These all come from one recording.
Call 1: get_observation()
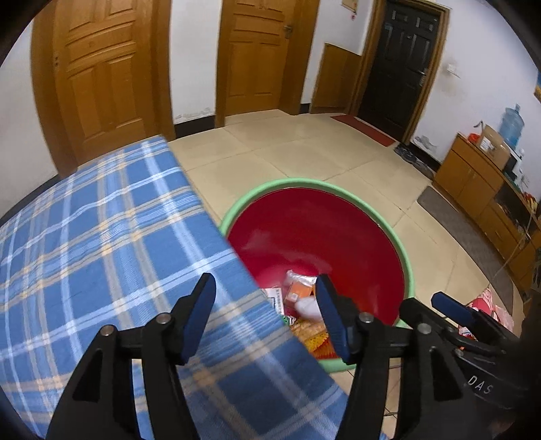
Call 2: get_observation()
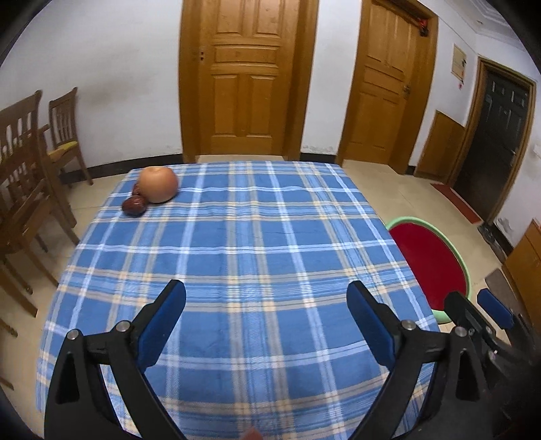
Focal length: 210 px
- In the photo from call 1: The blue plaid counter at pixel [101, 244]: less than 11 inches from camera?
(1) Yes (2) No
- (1) Yes
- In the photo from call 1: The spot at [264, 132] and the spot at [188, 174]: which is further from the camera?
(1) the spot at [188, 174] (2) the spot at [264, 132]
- (2) the spot at [264, 132]
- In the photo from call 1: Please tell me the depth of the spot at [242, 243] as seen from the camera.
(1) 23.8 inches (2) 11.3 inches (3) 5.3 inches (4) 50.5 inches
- (2) 11.3 inches
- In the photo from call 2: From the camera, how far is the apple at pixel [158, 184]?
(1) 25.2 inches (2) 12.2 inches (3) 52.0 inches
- (2) 12.2 inches
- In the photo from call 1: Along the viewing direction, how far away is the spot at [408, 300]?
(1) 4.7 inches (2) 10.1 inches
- (1) 4.7 inches
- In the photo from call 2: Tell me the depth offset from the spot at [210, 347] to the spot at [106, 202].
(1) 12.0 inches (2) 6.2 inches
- (2) 6.2 inches
